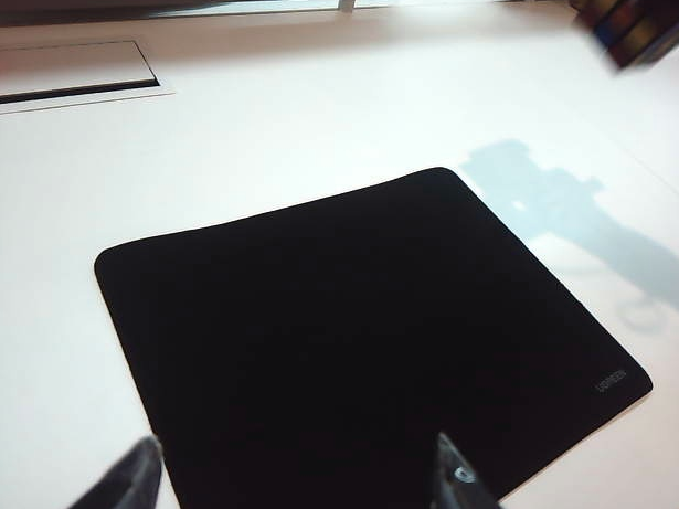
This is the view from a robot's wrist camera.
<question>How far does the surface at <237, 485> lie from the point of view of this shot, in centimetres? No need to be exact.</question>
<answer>about 30 cm</answer>
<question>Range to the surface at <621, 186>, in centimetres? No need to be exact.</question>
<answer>about 60 cm</answer>
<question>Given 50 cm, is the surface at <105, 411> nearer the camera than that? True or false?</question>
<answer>true</answer>
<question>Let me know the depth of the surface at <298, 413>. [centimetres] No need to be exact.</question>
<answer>about 33 cm</answer>
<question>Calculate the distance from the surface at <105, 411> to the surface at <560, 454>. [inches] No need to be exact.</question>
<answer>about 12 in</answer>
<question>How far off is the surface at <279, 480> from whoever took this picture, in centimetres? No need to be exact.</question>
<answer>about 30 cm</answer>
